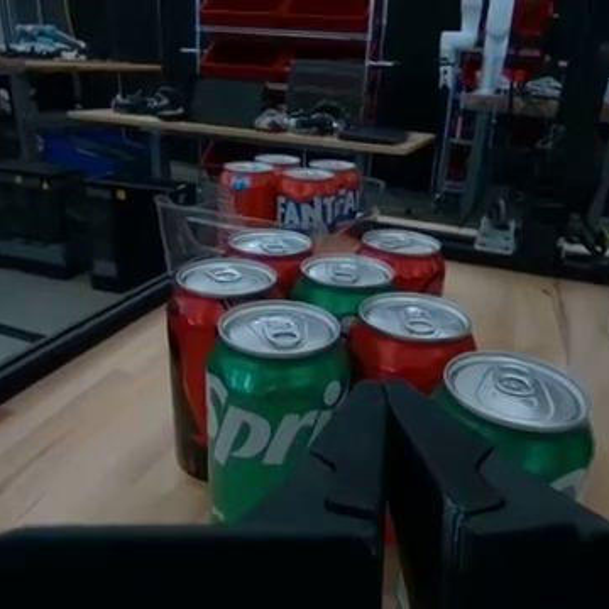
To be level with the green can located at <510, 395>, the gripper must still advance 91 millimetres.
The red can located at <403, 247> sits 270 millimetres from the gripper's fingertips.
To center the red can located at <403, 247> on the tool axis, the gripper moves 40 millimetres to the right and 31 millimetres down.
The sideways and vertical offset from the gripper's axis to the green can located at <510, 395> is 60 millimetres to the right and 48 millimetres down.
